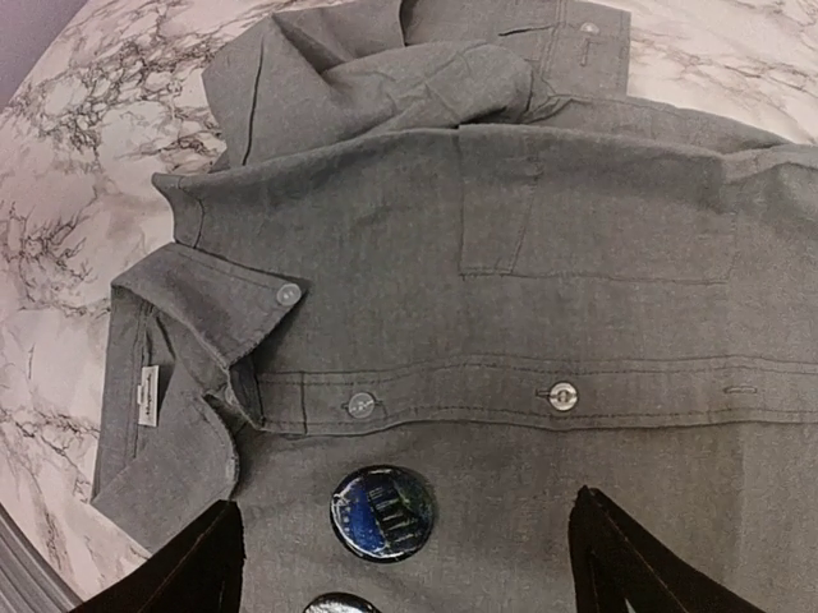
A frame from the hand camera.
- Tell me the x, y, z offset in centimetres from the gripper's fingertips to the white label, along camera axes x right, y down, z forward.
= (-13.6, -0.5, 11.5)
